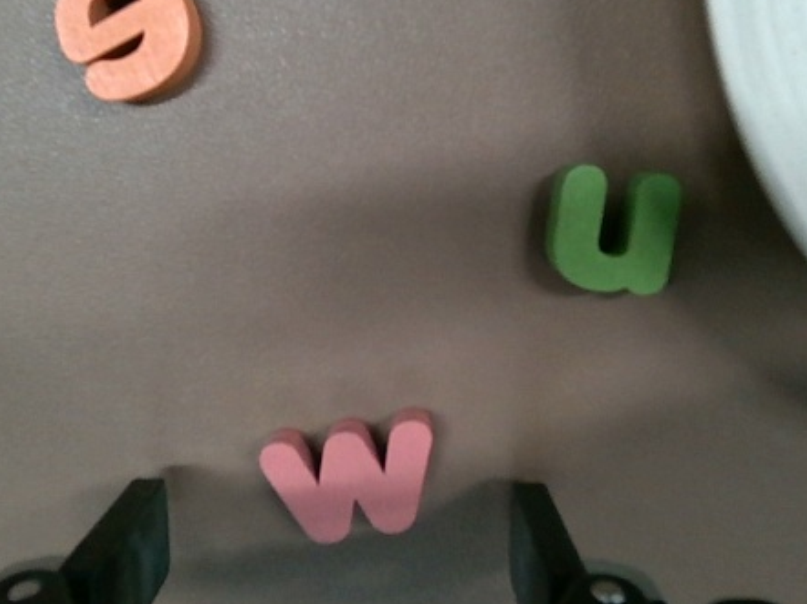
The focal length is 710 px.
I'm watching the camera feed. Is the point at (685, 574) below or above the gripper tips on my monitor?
below
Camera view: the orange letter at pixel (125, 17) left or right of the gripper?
left
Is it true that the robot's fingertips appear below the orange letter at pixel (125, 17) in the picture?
yes
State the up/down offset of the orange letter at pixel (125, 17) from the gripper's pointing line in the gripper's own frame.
up 10.7cm
